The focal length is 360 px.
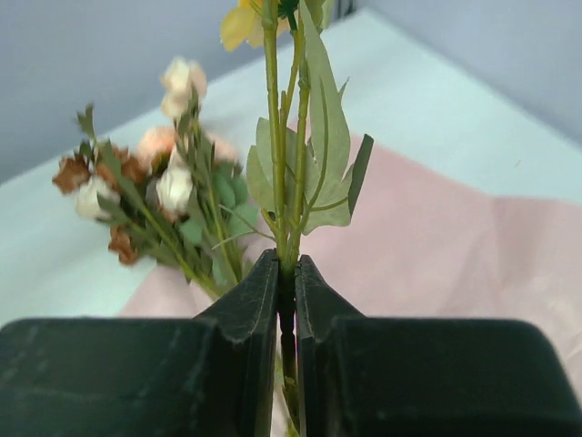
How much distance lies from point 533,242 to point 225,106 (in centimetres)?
40.8

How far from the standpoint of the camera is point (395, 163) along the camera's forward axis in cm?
42.2

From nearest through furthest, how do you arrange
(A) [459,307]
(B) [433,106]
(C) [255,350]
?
(C) [255,350], (A) [459,307], (B) [433,106]

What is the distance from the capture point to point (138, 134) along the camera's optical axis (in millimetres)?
494

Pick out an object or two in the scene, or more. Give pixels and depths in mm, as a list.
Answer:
- yellow sprig (273, 137): 135 mm

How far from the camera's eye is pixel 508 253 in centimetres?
35.1

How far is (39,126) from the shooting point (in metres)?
0.515

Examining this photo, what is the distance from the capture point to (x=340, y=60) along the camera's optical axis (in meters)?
0.529

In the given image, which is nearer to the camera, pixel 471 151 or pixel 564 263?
pixel 564 263

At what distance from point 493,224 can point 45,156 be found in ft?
2.069

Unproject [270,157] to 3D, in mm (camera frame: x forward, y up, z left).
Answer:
(140, 24, 9)

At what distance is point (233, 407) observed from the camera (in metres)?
0.056

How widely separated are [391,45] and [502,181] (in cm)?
27.6

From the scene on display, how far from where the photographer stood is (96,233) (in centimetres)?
41.4

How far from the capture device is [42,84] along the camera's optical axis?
47.9 centimetres

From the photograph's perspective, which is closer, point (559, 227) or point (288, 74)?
point (559, 227)

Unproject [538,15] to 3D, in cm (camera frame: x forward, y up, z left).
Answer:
(39.9, 22.9, -27.9)

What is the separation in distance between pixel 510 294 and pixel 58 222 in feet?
1.648
